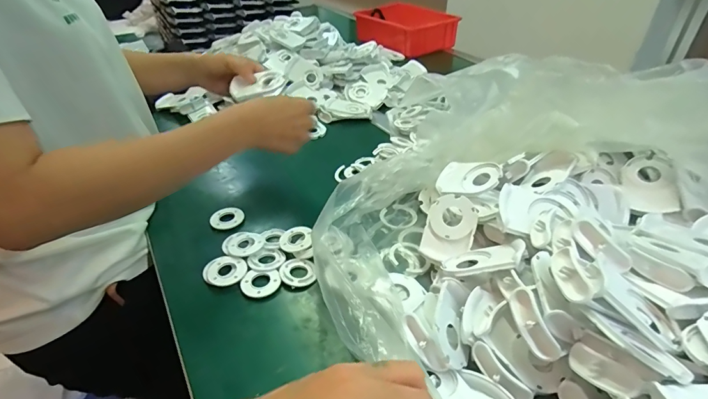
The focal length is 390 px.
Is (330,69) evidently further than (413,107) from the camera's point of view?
Yes

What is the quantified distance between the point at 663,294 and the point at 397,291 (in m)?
0.23

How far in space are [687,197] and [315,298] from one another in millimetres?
440

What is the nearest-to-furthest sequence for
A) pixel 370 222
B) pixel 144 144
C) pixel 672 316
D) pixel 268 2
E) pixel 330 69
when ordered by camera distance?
pixel 672 316
pixel 144 144
pixel 370 222
pixel 330 69
pixel 268 2

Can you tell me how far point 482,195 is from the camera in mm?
479

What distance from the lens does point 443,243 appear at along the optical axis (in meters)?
0.45

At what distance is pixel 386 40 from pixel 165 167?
36.77 inches

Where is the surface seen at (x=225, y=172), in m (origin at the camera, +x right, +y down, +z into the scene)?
(-0.215, -0.046, 0.650)

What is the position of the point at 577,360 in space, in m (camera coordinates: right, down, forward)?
(0.174, 0.125, 0.301)

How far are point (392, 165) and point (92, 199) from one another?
34.0 centimetres

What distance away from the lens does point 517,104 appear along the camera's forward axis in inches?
20.48

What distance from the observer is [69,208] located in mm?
342

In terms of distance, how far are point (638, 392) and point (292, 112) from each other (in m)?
0.41

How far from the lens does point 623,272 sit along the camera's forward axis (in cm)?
34.5

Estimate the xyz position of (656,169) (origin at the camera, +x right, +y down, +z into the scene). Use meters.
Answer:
(0.377, -0.038, 0.483)

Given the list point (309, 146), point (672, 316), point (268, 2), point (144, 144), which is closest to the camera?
point (672, 316)

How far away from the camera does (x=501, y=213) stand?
405mm

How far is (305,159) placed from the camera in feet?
2.47

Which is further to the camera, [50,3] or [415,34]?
[415,34]

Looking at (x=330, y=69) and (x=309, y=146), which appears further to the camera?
(x=330, y=69)

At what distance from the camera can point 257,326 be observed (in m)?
0.41

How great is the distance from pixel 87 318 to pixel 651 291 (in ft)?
2.00

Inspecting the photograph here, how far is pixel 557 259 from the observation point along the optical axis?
0.34m
